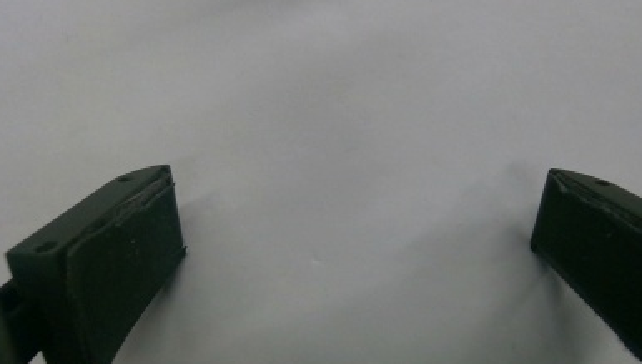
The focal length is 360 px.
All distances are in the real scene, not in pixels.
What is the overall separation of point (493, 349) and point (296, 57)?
103 mm

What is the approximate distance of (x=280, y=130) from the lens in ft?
0.36

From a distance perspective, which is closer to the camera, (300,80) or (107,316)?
(107,316)

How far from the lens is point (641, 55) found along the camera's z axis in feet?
0.40

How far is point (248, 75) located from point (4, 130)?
74 mm

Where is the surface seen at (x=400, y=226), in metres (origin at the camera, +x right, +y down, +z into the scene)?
(0.021, 0.012, 0.097)

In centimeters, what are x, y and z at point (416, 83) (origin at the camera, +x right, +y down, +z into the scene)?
(3.1, -3.2, 11.7)

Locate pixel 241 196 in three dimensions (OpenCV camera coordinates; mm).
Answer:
(-22, 4, 101)

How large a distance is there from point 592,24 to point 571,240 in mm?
102

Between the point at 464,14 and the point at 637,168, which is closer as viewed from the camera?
the point at 637,168

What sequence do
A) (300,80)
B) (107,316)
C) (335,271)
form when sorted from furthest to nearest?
(300,80) > (335,271) > (107,316)

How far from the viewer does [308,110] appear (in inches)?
4.46

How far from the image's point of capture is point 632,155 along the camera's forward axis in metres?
0.11

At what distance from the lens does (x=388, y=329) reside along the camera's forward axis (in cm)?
8.6

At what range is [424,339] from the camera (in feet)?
0.28

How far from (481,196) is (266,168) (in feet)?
0.20

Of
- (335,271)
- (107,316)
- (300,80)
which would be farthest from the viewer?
(300,80)

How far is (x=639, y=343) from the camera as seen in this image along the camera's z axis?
58mm

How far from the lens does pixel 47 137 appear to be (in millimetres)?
110

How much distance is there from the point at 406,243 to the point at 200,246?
0.179ft

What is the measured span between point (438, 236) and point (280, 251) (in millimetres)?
42

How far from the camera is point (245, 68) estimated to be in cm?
12.0

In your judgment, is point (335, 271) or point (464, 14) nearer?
point (335, 271)
